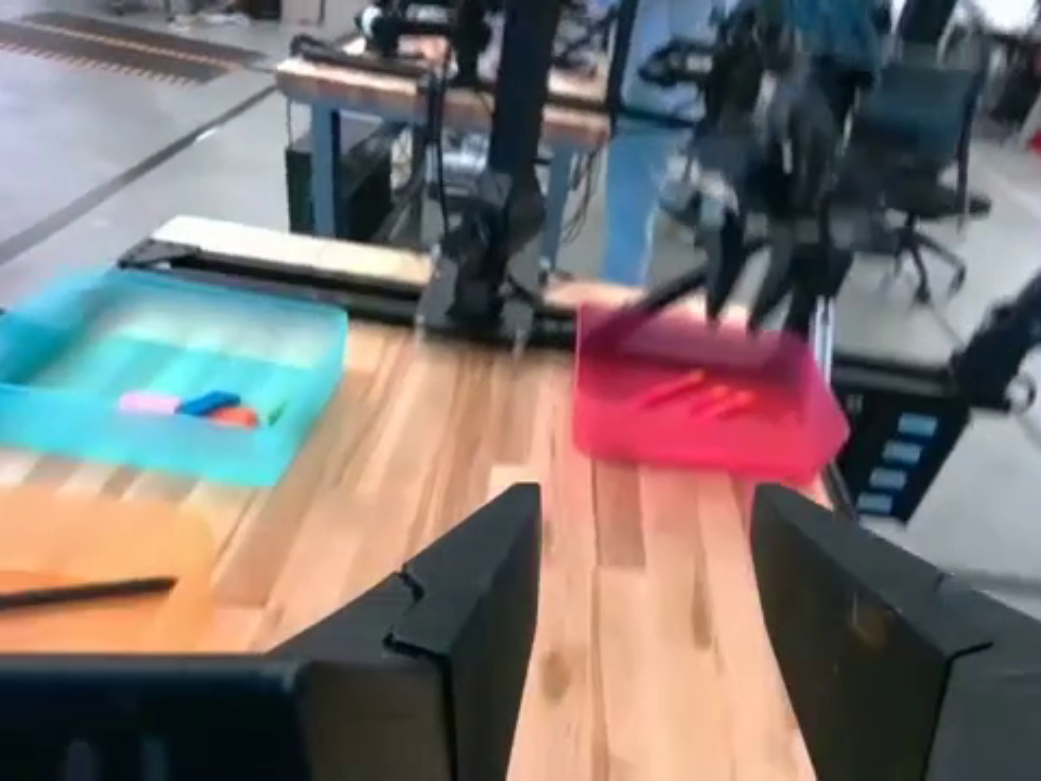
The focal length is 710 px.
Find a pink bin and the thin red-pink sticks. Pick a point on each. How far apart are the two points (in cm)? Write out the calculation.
Pink bin: at (703, 443), depth ≈ 64.5 cm
Thin red-pink sticks: at (684, 387), depth ≈ 77.5 cm
Gap across the image ≈ 5.3 cm
Depth gap = 77.5 - 64.5 = 13.0 cm
Total distance = √(gap across the image² + depth gap²) = √(5.3² + 13.0²) = 14.0 cm
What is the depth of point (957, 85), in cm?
47.1
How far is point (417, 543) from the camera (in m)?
0.537
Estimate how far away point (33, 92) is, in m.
3.424
